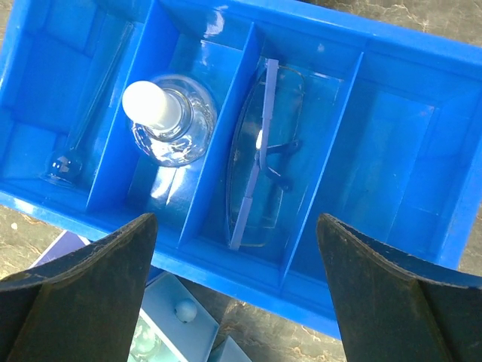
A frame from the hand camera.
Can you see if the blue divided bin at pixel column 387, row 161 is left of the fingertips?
No.
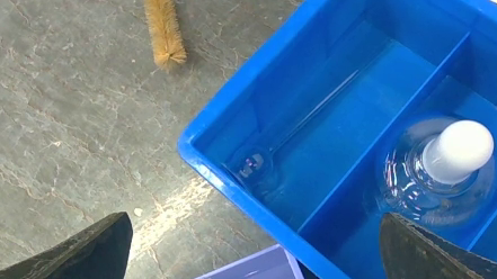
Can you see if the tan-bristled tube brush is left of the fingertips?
Yes.
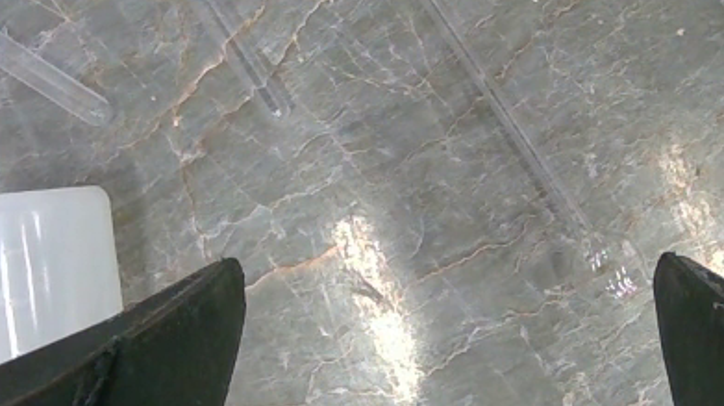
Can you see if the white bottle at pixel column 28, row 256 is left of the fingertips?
Yes.
